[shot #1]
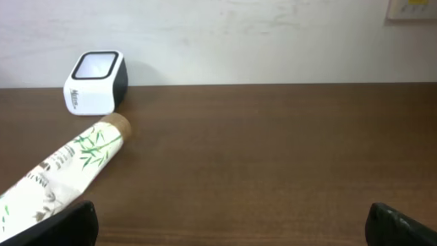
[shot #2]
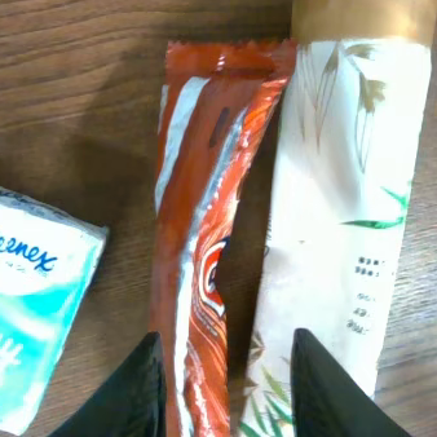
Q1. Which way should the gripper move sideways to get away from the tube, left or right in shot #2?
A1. left

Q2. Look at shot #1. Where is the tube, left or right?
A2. left

